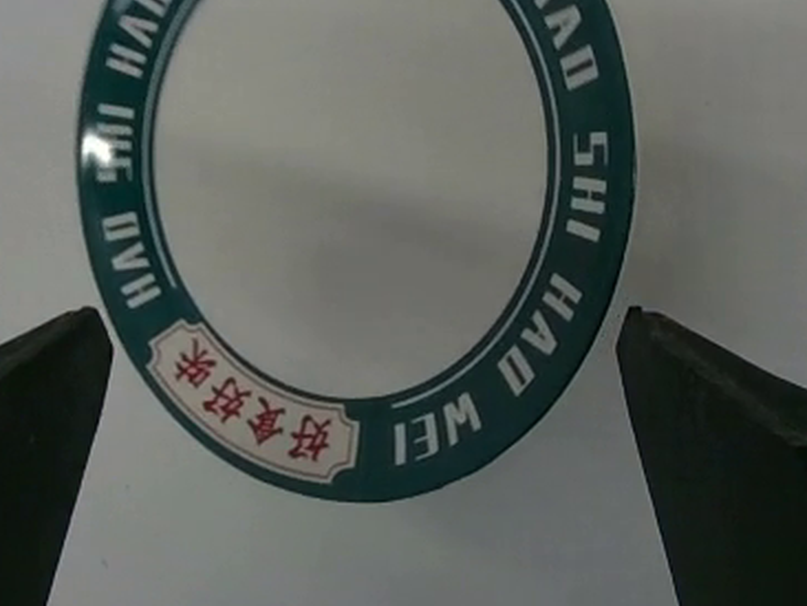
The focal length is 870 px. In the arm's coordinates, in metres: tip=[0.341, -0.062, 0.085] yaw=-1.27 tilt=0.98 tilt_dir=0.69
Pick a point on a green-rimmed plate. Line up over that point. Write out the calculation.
Green-rimmed plate: at (567, 199)
Spot straight below the gripper: (519, 296)
Offset right in the picture: about 0.013 m
Offset up in the picture: about 0.024 m
Picture right, in the arm's axes = (cos(yaw), sin(yaw)) = (cos(-1.27), sin(-1.27)) = (0.296, -0.955)
Picture up, in the arm's axes = (-sin(yaw), cos(yaw)) = (0.955, 0.296)
Move = offset right * picture right + offset up * picture up = 0.013 * (0.296, -0.955) + 0.024 * (0.955, 0.296) = (0.027, -0.005) m
Goal = tip + move = (0.341, -0.062) + (0.027, -0.005) = (0.368, -0.067) m
Length of the move = sqrt(0.027^2 + (-0.005)^2) = 0.027 m
Lined up before moving (within 0.02 m)? 0.027 >= 0.02, so no
